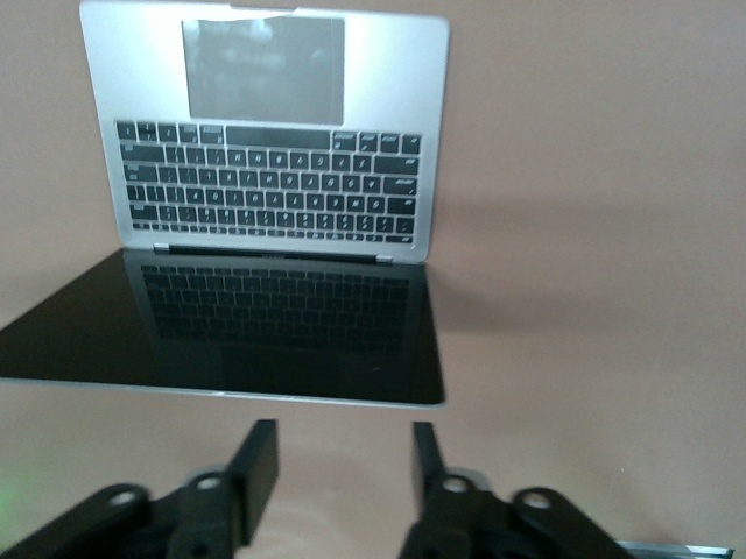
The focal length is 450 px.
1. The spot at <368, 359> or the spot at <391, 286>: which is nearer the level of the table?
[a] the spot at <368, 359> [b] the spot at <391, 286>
b
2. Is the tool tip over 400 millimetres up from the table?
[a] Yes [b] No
b
